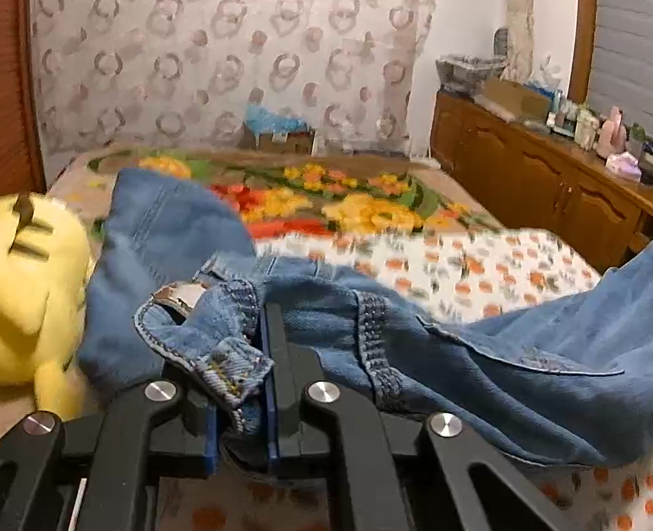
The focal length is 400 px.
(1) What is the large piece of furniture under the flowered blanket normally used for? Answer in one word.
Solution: Sleeping
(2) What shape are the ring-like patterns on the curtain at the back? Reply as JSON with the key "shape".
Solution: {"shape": "circle"}
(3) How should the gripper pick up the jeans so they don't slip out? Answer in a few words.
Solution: Pinch the thick waistband firmly
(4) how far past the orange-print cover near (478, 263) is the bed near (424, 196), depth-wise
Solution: The bed near (424, 196) sits 88.1 centimeters further back.
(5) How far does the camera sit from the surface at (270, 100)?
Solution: Approximately 193.0 centimeters.
